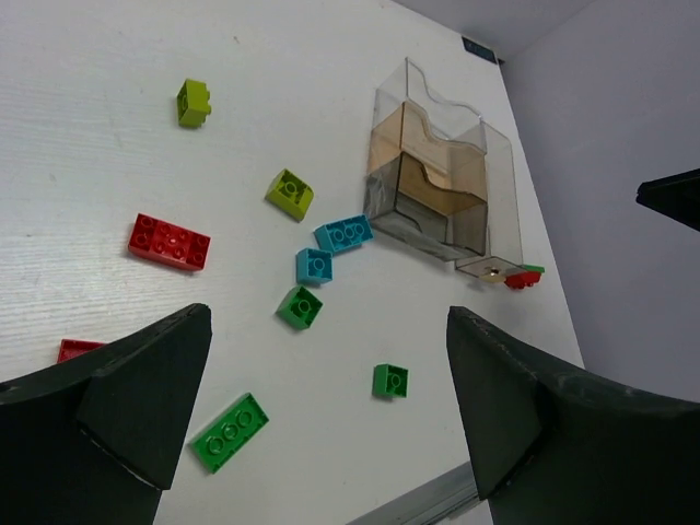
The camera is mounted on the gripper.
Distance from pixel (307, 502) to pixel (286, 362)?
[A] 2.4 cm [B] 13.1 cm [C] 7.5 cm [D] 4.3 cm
[B]
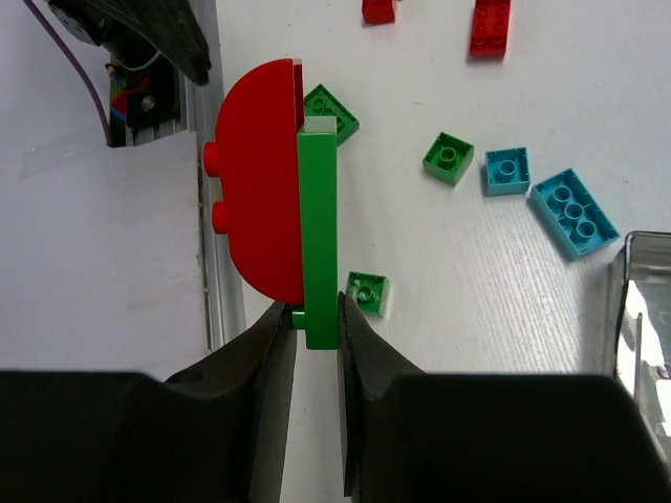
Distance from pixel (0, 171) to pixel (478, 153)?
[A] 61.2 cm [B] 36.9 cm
[A]
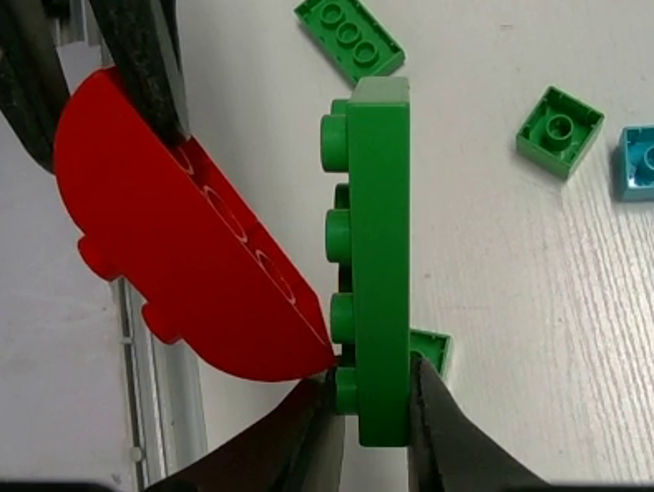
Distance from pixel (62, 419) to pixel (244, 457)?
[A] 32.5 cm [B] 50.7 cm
[A]
